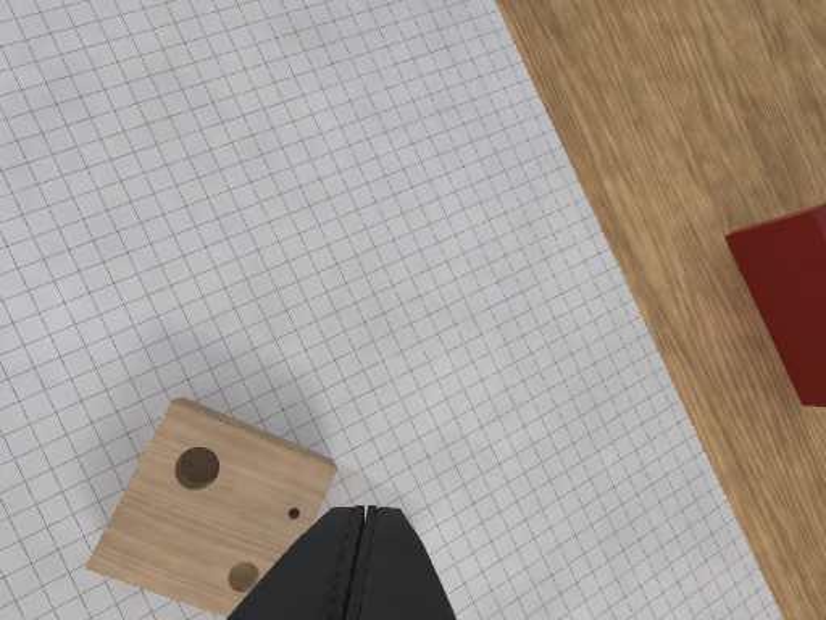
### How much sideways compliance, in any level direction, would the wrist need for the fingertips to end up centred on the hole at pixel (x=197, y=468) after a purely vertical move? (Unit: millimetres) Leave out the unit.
60

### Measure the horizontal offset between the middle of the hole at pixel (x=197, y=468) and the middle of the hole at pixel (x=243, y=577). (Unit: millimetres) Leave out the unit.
58

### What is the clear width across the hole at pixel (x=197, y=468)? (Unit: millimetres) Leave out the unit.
21

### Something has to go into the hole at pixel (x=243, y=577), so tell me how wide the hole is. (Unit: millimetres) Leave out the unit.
14

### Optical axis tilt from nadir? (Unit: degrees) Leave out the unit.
15

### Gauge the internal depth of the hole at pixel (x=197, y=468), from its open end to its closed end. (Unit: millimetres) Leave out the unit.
17

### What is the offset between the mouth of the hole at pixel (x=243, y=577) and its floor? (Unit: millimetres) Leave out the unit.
6

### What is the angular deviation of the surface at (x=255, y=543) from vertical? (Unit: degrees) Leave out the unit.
90

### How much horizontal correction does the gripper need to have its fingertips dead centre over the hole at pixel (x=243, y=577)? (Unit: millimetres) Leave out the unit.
75

